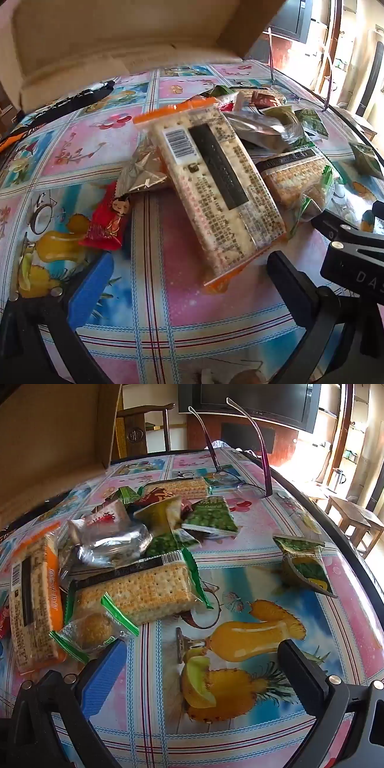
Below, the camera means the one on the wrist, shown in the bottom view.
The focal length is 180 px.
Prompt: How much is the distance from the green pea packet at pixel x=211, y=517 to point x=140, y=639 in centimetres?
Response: approx. 12.5cm

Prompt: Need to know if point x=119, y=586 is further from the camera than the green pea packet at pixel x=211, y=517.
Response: no

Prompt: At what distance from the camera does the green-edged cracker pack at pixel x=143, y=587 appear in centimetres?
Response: approx. 12.2cm

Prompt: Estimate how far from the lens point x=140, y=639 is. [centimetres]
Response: approx. 11.8cm

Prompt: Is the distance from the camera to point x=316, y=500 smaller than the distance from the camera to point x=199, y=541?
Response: no

